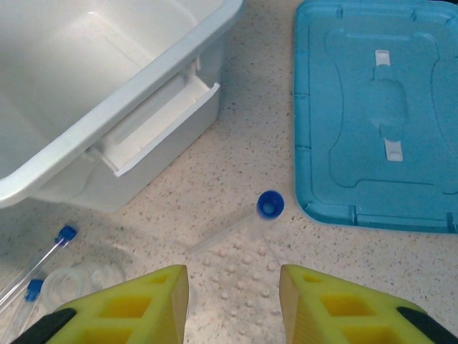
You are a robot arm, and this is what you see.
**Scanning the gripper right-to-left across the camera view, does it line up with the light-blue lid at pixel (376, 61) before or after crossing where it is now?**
before

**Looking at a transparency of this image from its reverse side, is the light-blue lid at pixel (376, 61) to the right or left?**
left

